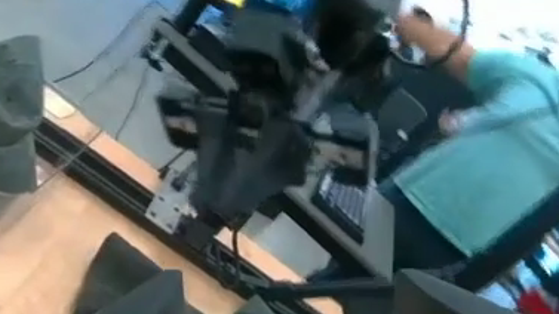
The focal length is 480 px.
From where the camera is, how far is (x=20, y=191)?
0.499 m

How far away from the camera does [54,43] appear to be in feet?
9.494

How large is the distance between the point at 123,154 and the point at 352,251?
1.741 feet

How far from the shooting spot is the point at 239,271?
0.753 m

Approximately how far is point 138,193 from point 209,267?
0.531 feet

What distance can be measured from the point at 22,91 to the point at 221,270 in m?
0.378

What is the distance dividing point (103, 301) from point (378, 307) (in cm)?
53.4

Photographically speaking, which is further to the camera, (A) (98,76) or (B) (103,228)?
(A) (98,76)

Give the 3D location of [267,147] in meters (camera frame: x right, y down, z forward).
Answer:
(-0.010, -0.006, 0.352)

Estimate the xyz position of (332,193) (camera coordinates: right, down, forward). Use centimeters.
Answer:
(12.8, 9.2, 119.7)

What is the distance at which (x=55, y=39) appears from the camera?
9.719 ft

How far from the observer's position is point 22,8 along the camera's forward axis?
2.963 meters

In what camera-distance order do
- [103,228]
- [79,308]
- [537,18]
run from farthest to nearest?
[537,18], [103,228], [79,308]

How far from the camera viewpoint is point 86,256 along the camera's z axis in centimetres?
56.9

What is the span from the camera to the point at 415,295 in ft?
0.316

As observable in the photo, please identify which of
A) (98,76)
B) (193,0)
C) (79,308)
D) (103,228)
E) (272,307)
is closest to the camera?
(79,308)

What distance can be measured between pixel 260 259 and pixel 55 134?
404 millimetres

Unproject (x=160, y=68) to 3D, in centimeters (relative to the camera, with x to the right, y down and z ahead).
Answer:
(-29.4, -21.5, 118.5)

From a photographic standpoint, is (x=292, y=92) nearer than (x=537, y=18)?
Yes

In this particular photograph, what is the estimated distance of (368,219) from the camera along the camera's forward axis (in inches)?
49.82

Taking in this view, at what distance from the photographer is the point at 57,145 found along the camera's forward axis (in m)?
0.682

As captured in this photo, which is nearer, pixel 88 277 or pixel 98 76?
pixel 88 277

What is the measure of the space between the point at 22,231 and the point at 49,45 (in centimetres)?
267.3
